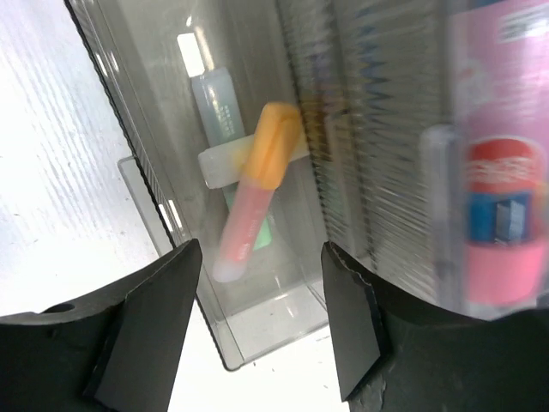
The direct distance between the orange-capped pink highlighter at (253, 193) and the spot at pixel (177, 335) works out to 10 centimeters.
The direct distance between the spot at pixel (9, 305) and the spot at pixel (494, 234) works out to 27 centimeters.
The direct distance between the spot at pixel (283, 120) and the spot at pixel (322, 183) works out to 4 centimeters.
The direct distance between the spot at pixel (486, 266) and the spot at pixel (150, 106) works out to 19 centimeters.
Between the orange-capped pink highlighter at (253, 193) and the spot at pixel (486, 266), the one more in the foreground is the spot at pixel (486, 266).
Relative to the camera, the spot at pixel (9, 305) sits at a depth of 21 centimeters.
